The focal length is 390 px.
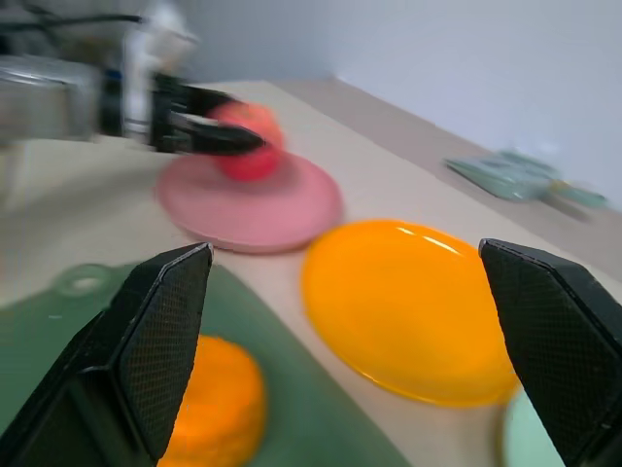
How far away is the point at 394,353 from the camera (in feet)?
0.934

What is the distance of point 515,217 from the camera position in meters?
0.497

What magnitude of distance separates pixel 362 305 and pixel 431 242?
11.4cm

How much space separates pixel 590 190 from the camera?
1.782 feet

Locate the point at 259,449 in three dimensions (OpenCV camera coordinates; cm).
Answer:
(-2.7, 12.3, 21.7)

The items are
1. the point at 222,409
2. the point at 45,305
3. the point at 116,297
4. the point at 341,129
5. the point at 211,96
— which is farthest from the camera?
the point at 341,129

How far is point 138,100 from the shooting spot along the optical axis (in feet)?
0.980

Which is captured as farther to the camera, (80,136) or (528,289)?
(80,136)

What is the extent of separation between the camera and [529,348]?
79 mm

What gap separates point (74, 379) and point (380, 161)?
1.826ft

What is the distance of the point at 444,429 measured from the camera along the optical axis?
0.243 m

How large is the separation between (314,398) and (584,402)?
0.676ft

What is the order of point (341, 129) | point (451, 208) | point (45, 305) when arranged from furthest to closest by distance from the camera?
point (341, 129)
point (451, 208)
point (45, 305)

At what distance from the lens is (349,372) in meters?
0.267

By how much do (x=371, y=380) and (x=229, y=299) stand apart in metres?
0.126

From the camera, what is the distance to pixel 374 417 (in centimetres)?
24.4

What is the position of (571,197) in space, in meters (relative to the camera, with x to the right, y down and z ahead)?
(0.387, -0.051, 0.552)

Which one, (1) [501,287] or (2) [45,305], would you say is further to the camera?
(2) [45,305]

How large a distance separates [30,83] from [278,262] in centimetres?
22.8

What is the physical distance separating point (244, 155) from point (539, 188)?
0.434 metres

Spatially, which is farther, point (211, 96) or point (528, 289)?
point (211, 96)

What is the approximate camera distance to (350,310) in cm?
31.6

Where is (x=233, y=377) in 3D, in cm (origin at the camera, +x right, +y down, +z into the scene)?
(-3.7, 7.5, 19.9)
